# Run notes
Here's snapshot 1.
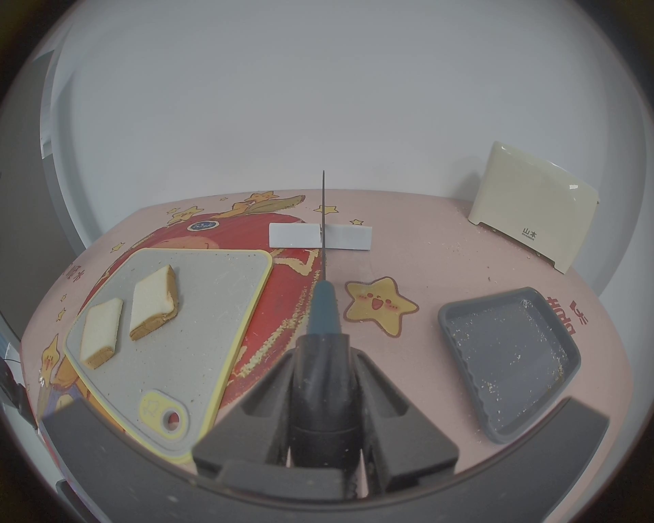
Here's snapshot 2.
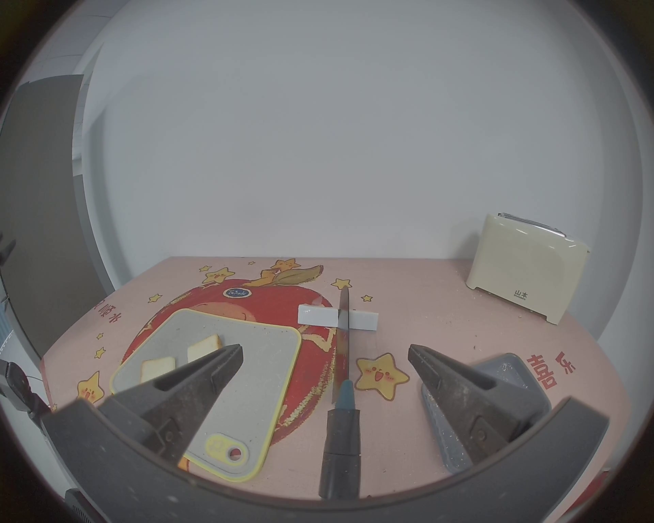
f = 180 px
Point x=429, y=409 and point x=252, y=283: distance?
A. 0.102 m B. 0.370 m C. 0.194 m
B.
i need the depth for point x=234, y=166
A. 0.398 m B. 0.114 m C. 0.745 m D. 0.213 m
A.
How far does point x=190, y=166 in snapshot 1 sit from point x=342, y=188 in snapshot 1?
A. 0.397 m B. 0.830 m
A.
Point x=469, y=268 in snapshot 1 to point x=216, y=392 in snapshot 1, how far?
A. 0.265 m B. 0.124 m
A.
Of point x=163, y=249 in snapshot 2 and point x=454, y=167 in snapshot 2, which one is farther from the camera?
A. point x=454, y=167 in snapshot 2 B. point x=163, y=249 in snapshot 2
B.
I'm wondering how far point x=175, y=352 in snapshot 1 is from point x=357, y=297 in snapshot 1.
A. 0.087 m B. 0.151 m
B.
